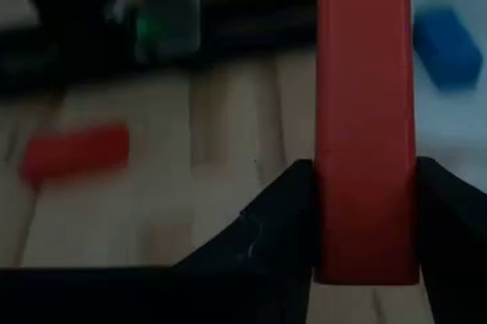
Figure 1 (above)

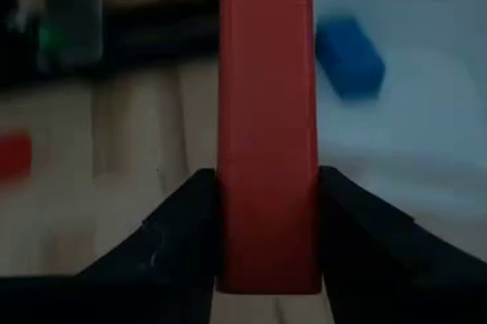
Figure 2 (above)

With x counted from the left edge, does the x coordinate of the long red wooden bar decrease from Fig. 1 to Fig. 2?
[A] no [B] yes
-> [B]
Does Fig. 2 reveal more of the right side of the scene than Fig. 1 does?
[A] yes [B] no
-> [A]
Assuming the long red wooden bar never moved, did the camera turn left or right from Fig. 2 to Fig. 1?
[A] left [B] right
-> [A]
